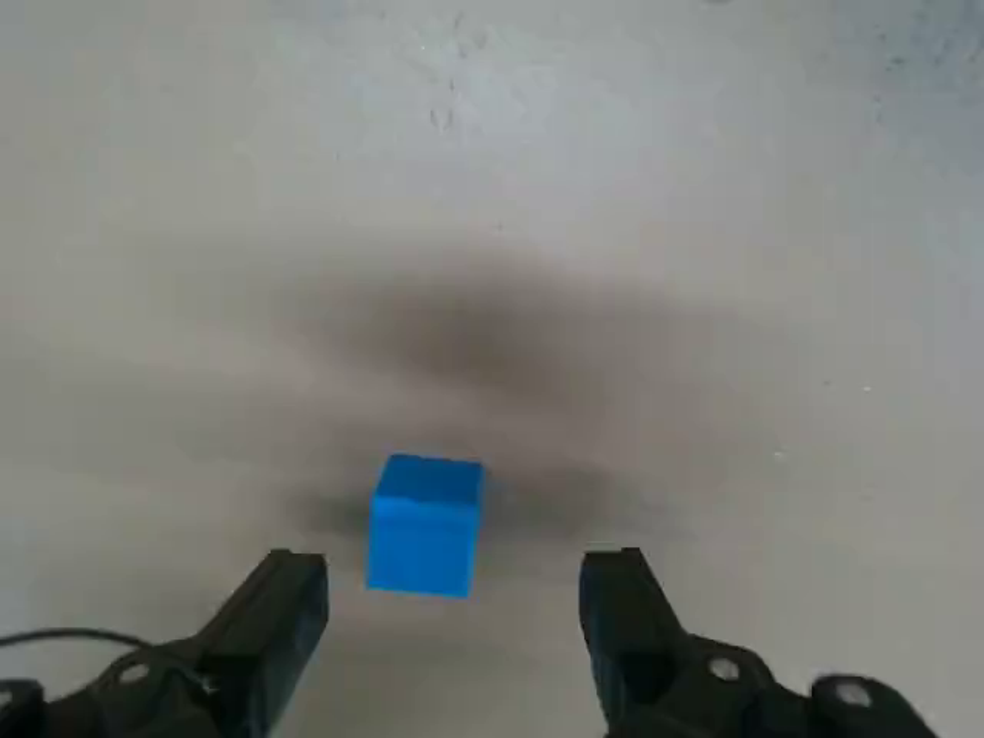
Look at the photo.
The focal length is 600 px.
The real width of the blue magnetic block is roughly 1.3 inches.
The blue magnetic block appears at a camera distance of 7.3 inches.
